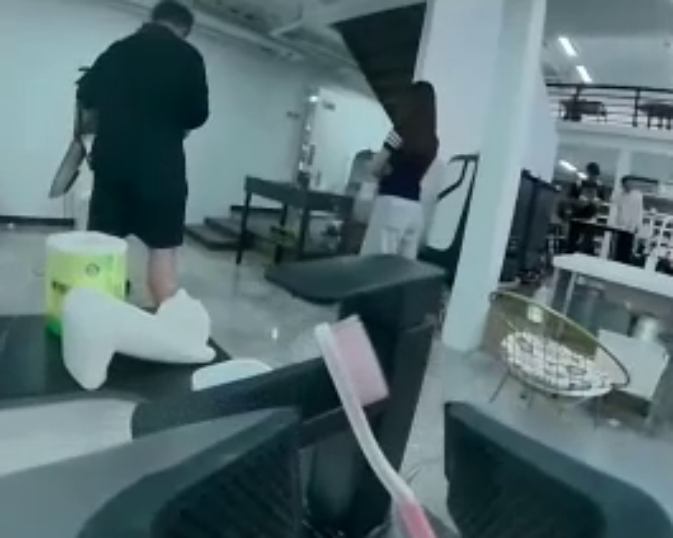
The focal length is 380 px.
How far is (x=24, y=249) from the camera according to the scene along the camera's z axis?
2.96m

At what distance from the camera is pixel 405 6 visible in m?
2.92

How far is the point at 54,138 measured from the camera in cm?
337.2

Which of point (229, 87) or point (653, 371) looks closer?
point (653, 371)

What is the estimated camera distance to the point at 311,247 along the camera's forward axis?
125.34 inches

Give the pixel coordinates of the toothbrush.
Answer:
(422, 534)

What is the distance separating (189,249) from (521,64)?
3351mm

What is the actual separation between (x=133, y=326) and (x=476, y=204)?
2201 millimetres

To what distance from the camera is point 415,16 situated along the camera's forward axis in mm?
2947

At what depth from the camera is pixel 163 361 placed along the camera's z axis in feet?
1.32

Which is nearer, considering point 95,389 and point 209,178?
point 95,389

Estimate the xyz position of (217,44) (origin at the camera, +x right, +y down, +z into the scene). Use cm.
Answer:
(-147.5, -263.4, 404.8)

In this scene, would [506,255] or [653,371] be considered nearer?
[653,371]

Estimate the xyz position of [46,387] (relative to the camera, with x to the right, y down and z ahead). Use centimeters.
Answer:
(-27.6, 11.6, 32.2)

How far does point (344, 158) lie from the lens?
528.7 cm

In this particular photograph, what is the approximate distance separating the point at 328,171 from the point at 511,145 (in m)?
3.56

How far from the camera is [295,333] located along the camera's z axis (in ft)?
7.87

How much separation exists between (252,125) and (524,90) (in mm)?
3619
